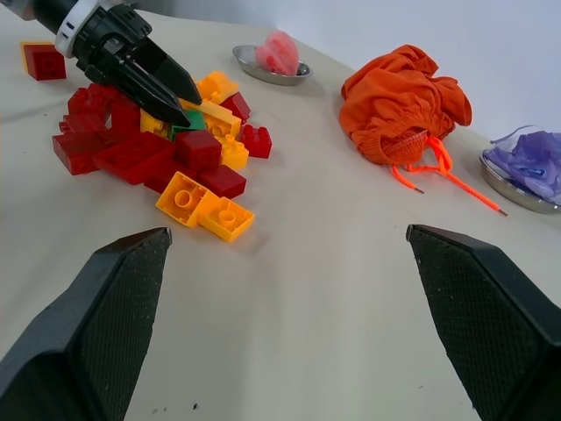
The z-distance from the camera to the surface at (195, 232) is 25 centimeters.
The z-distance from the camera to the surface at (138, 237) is 9 centimeters.
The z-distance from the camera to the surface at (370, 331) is 22 centimeters.
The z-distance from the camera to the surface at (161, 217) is 25 centimeters.
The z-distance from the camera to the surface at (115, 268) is 7 centimeters.
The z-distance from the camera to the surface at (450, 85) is 47 centimeters.
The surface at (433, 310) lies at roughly 9 centimeters from the camera.
